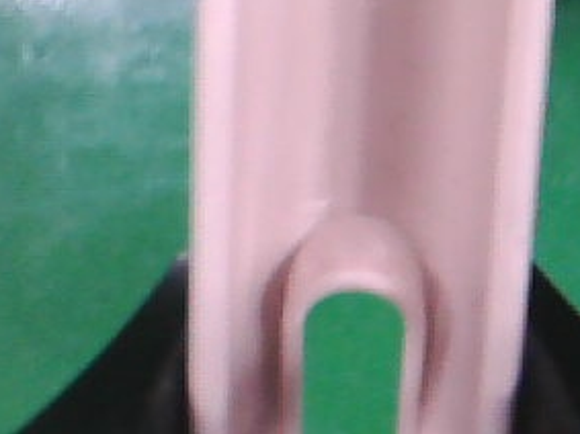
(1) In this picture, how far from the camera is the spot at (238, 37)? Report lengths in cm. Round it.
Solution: Its depth is about 10 cm.
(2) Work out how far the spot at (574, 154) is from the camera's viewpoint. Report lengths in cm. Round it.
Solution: Depth: 19 cm.
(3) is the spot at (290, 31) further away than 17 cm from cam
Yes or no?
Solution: no
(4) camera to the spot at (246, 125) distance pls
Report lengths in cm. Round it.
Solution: Depth: 10 cm.
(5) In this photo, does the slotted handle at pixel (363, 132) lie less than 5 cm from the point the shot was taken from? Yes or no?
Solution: no
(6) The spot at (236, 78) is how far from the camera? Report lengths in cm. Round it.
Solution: I'd estimate 10 cm.
